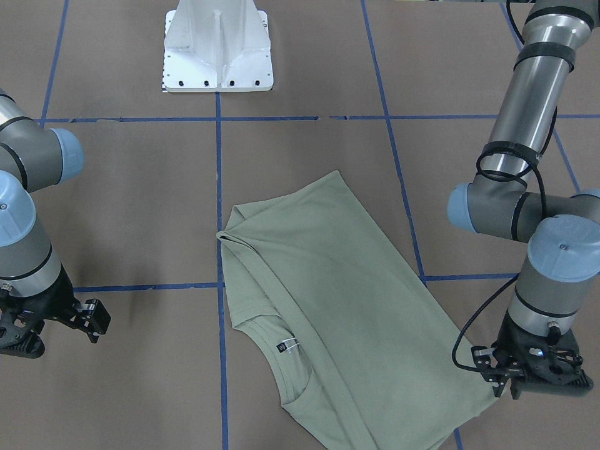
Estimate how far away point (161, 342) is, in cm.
78.3
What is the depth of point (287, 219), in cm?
87.6
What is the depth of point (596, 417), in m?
0.765
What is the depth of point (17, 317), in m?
0.524
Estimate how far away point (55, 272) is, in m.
0.543
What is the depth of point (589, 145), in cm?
101.6
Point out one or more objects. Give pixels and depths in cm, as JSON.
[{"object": "white pedestal base", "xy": [210, 45], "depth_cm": 97.6}]
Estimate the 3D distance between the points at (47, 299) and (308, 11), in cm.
100.1
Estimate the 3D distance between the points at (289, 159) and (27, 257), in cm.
61.5
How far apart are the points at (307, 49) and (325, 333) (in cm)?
72.8
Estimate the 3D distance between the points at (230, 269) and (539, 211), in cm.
51.1
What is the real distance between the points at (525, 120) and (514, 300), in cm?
28.0
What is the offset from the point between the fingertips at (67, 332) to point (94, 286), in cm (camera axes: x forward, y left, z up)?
13.4, 0.7, 5.6
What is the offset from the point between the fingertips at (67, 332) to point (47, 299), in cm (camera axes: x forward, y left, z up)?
-13.7, -3.2, 7.5
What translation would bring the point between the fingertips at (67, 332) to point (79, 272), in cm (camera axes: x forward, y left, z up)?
14.7, 4.0, 8.2
